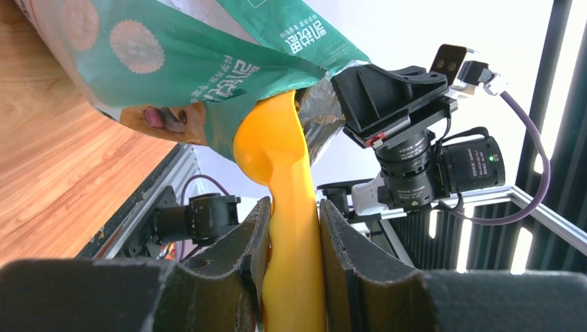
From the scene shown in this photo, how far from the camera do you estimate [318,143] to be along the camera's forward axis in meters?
0.297

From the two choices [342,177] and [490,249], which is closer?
[342,177]

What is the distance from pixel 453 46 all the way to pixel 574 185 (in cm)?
242.0

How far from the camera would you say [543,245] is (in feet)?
7.855

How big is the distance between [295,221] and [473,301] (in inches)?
3.62

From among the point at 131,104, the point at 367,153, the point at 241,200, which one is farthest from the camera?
the point at 367,153

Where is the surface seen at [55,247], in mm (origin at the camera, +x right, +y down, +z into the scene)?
(-264, 86, 320)

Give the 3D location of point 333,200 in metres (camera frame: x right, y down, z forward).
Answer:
(0.072, 0.067, 0.625)

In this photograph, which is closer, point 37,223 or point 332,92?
point 332,92

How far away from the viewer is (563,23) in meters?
1.898

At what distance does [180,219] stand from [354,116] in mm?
381

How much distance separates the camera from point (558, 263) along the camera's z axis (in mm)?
2261

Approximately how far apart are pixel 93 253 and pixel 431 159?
1.423 ft

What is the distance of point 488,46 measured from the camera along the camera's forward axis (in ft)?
2.373

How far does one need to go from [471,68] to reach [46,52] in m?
0.474

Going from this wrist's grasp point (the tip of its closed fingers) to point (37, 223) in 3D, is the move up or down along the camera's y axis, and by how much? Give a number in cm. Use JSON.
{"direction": "down", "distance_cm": 3.9}

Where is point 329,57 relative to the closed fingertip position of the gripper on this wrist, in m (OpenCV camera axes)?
(0.027, -0.111, 0.102)

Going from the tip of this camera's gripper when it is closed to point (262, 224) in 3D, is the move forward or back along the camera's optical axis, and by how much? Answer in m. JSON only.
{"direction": "back", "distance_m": 0.043}

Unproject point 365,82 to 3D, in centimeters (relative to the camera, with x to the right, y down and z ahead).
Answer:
(5.9, -7.7, 26.7)

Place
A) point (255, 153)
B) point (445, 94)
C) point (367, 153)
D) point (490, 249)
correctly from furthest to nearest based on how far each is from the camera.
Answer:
point (490, 249), point (367, 153), point (445, 94), point (255, 153)

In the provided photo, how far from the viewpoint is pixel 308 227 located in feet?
0.394

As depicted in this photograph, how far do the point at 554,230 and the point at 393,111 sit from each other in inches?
27.65

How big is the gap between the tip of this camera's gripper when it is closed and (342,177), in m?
0.731

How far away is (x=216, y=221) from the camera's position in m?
0.499

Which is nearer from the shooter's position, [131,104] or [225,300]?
[225,300]

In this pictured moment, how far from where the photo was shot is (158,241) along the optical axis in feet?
1.713

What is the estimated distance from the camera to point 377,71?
0.270 metres
